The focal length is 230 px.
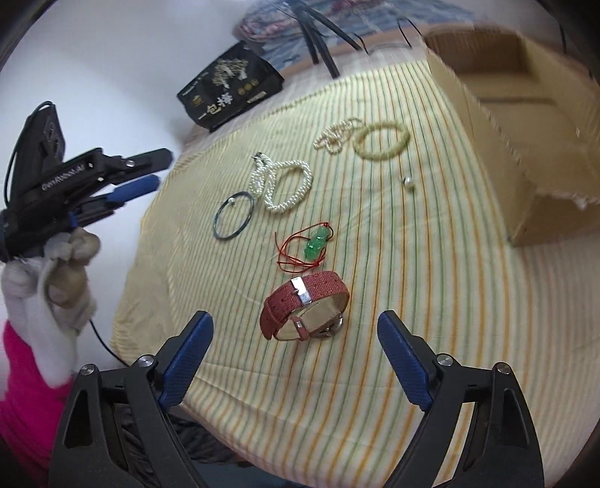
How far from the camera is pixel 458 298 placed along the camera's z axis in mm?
118

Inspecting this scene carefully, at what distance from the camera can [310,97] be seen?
0.32 meters

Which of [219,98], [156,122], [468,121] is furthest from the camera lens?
[156,122]

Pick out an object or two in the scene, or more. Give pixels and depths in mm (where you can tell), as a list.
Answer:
- bangle [234, 220]
- red watch [306, 304]: 125 mm

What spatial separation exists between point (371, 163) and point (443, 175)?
6.9cm

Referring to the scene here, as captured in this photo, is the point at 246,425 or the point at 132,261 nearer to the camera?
the point at 246,425

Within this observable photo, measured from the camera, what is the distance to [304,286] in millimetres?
129

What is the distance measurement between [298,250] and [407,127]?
16.5 cm

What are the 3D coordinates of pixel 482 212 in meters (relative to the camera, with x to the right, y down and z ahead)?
(0.136, -0.027, 0.125)

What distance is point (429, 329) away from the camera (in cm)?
12.1

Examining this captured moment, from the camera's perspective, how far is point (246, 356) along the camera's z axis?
0.617ft

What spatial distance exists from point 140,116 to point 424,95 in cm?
67.6

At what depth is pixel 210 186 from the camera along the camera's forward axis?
1.169 feet

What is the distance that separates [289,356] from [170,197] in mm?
436

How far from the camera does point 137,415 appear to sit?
0.04m

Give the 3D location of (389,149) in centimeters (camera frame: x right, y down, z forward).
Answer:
(8.8, -9.4, 18.9)

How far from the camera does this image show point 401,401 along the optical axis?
0.11 m

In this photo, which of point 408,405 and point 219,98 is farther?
point 219,98
